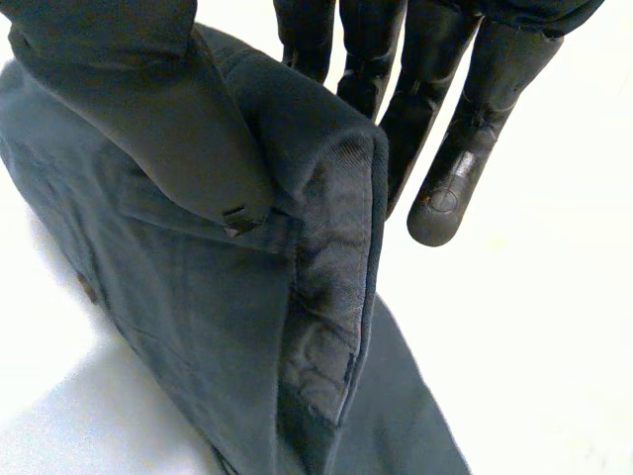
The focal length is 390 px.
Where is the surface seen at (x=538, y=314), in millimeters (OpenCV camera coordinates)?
(374, 132, 641)

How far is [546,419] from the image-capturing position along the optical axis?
668mm

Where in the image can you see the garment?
[326,248]

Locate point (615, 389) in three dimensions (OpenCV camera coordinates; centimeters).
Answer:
(49.0, 25.1, 62.5)

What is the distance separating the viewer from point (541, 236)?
2.029ft

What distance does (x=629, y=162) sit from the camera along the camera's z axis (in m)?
0.563

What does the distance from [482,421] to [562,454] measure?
1.002ft

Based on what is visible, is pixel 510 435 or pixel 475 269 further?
pixel 475 269

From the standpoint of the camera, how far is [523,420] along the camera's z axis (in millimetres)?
609

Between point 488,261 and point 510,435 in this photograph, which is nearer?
point 510,435

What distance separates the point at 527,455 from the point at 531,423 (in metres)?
0.113

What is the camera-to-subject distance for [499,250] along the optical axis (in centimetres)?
64.3

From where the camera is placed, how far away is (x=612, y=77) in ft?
1.805

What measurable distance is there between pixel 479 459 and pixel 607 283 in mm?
359

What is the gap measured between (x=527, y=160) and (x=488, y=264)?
6.99 inches

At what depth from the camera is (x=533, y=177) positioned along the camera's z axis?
0.606m

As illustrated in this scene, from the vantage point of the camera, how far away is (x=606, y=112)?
56.0 centimetres
